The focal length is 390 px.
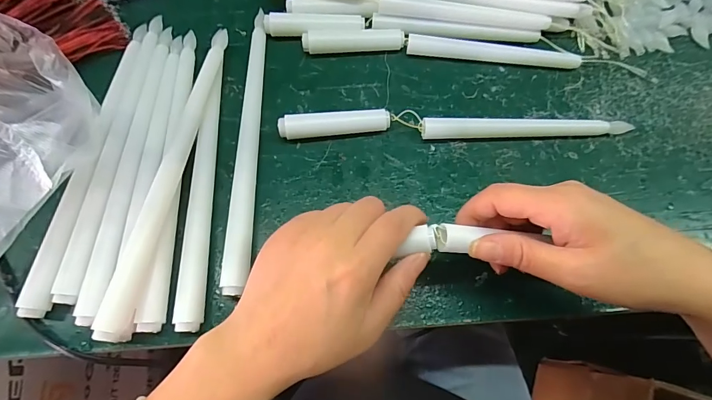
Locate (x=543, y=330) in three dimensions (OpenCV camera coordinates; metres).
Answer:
(0.478, 0.333, 0.985)

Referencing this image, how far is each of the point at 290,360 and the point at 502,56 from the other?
298 millimetres

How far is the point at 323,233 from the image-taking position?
0.696 ft

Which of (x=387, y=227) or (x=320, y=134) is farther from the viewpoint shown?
(x=320, y=134)

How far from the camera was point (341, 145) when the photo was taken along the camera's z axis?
0.316 meters

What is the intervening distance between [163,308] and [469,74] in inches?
12.06

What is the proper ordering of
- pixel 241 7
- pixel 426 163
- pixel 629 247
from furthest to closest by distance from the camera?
pixel 241 7 → pixel 426 163 → pixel 629 247

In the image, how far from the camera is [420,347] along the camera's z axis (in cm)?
46.4

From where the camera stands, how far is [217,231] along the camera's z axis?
0.960 feet

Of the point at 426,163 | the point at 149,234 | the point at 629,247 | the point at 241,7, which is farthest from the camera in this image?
the point at 241,7

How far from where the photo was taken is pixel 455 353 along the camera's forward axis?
465 mm

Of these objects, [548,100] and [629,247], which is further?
[548,100]

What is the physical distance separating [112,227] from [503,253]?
0.882ft

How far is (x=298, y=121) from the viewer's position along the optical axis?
11.96 inches

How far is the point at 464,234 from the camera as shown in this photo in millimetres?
224

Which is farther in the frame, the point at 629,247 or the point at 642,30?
the point at 642,30

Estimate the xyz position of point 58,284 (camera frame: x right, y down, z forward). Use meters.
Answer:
(-0.204, 0.058, 0.265)

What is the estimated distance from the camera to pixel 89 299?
0.865 feet

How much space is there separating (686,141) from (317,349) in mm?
337

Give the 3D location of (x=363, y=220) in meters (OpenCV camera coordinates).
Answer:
(0.004, 0.012, 0.220)

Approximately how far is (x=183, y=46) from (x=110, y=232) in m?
0.170

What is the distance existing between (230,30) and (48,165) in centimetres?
18.9

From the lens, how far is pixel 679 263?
0.183 m
